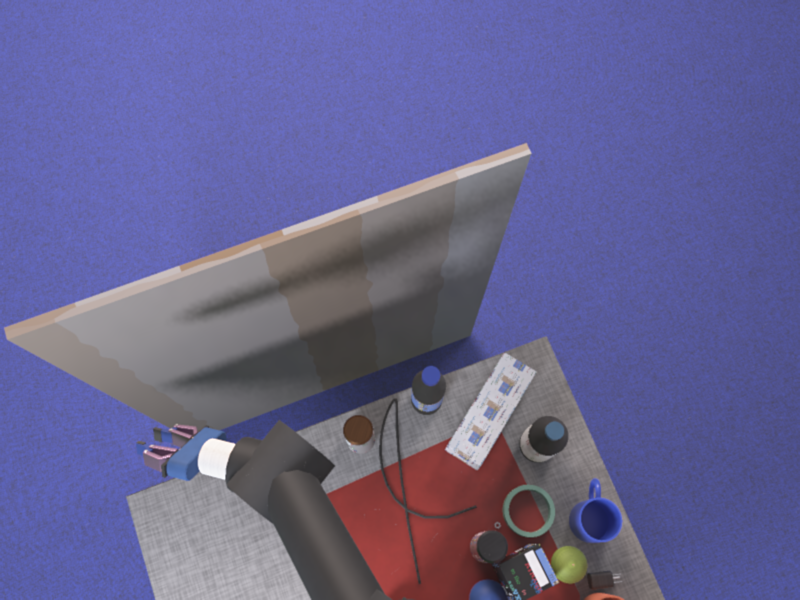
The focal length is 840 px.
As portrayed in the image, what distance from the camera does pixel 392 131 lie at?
2710mm

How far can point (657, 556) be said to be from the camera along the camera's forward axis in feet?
7.651

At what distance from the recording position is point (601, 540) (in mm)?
1440

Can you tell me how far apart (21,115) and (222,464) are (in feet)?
6.425

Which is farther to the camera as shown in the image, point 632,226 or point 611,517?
point 632,226

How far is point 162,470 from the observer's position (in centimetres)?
124.4

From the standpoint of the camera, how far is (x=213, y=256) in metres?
1.315

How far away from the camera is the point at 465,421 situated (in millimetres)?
1524

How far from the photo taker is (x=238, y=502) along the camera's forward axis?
1546mm

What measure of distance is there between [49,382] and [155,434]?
1.307 m

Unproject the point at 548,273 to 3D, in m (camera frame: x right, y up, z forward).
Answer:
(0.455, 0.081, 2.571)

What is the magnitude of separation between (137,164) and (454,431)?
5.219ft

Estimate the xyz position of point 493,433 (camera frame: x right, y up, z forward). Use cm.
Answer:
(16.9, -24.1, 151.8)

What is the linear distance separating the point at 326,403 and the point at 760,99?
1.718m

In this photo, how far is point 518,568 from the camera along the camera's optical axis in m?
1.398

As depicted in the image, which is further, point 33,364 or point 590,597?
point 33,364
